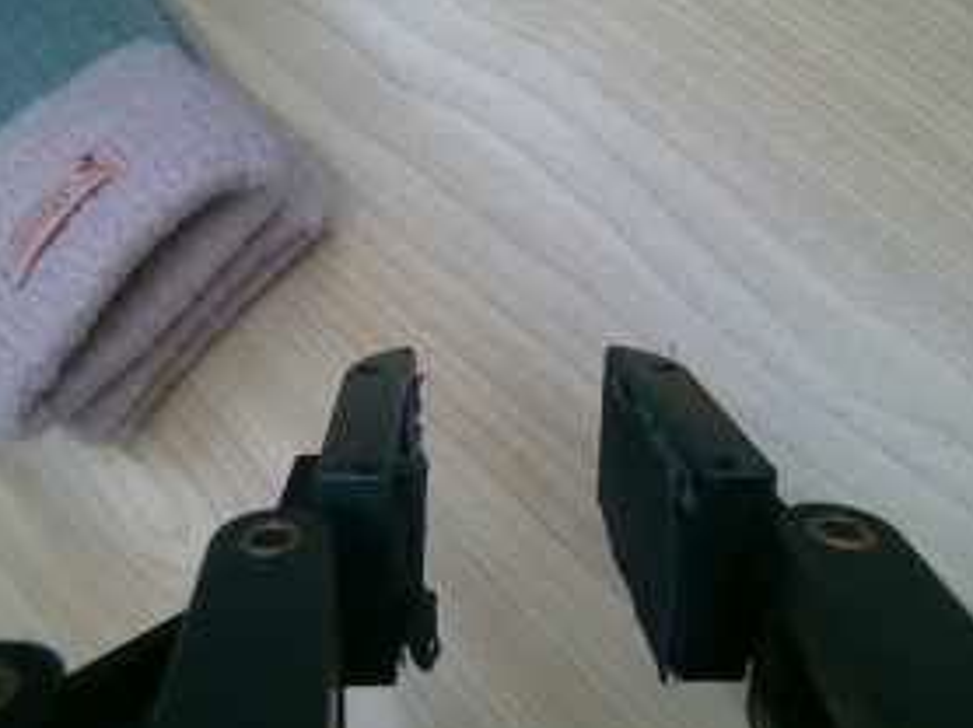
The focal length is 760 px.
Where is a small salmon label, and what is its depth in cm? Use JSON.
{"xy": [96, 166], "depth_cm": 14.8}
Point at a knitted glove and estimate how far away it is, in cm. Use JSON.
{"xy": [1, 155], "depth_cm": 15.7}
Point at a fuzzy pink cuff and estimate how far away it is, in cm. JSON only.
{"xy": [134, 208], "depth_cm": 14.2}
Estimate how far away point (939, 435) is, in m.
0.160
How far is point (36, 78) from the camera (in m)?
0.183
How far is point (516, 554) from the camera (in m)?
0.161
